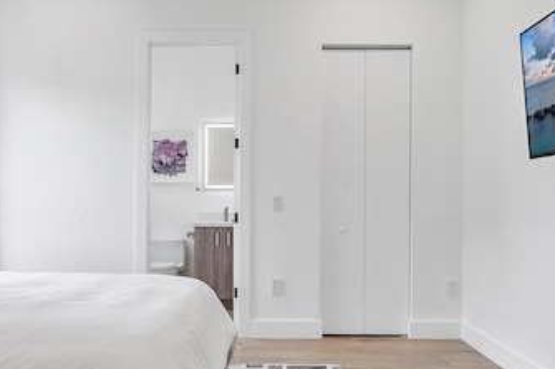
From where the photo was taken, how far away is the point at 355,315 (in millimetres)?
4177

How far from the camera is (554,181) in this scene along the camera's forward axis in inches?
113

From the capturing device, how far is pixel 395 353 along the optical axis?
3672 mm

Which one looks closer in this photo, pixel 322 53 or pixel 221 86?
pixel 322 53

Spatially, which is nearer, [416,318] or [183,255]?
[416,318]

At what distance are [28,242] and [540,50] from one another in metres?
3.69

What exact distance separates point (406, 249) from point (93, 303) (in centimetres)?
286

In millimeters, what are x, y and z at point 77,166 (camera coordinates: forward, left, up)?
(4122, 1569, 137)

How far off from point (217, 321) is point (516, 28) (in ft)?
8.31

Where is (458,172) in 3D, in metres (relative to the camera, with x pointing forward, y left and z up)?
(4.20, -1.40, 0.08)

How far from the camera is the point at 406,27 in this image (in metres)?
4.23

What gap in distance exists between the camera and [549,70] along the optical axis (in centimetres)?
272

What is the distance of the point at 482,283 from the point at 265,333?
1.63 metres

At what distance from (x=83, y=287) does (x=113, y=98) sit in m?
2.24

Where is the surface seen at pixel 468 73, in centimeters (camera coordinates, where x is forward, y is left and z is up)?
(413, -143, 83)

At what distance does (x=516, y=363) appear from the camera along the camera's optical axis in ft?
10.5

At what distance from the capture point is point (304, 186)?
13.5ft

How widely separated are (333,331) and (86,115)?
2.58 metres

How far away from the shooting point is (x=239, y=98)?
411cm

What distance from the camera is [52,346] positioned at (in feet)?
4.47

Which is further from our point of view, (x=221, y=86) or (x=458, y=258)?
(x=221, y=86)
